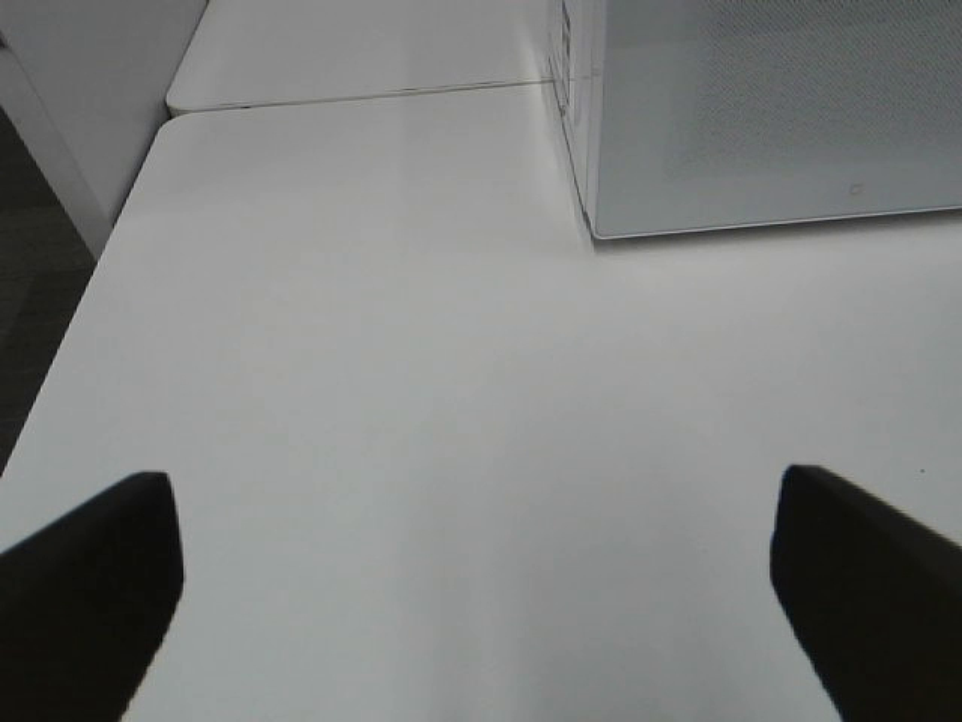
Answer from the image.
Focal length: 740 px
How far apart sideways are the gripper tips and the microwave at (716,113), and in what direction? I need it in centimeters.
right: 14.8
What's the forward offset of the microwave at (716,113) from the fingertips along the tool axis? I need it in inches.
14.2
